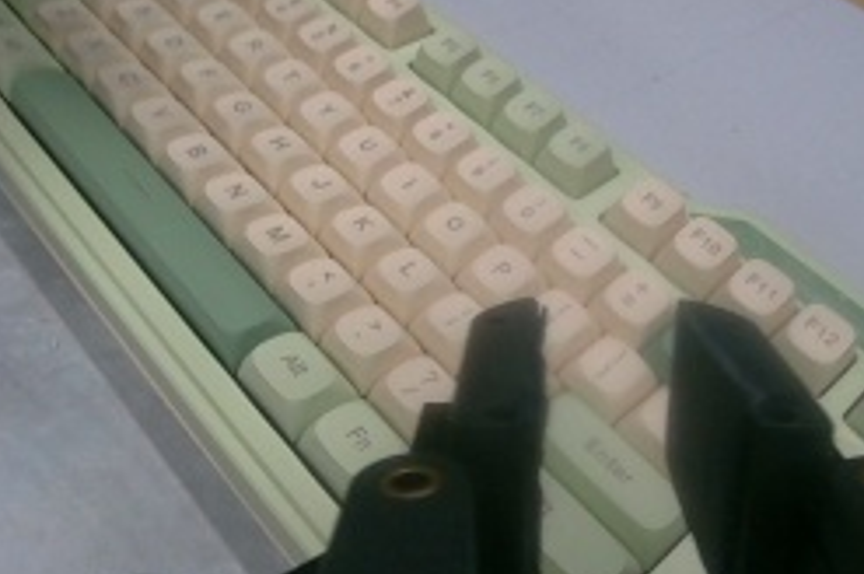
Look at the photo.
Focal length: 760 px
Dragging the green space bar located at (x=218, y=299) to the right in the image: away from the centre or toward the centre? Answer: toward the centre
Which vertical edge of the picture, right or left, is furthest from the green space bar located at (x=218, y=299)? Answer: right
